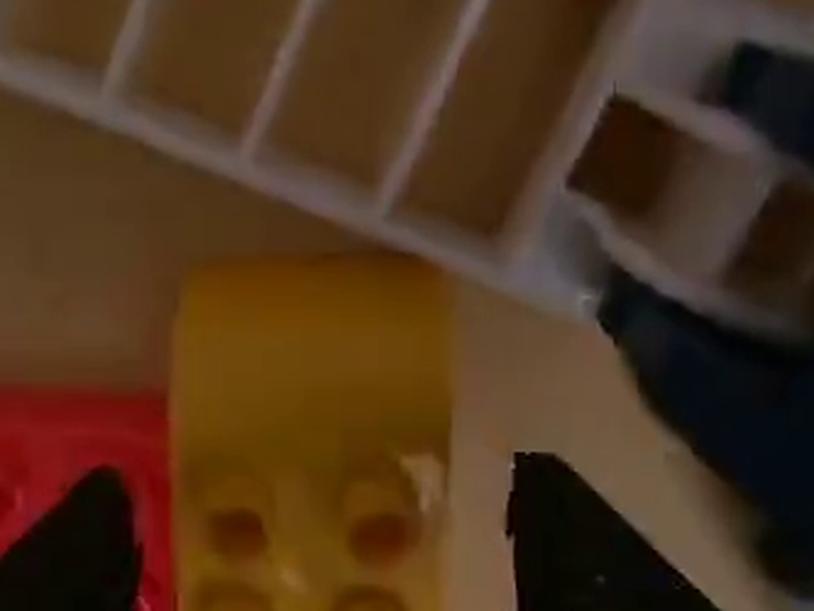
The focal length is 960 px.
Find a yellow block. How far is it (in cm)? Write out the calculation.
Location: (309, 380)
Endpoints: (177, 486), (443, 486)
Size in pixels = 443 - 177 = 266 px
Physical size ≈ 3.0 cm
Depth = focal length · physical size / size in pixels = 960 · 3.0 / 266 = 10.8 cm
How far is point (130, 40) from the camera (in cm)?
10.2
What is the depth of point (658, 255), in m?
0.089
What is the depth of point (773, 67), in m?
0.084
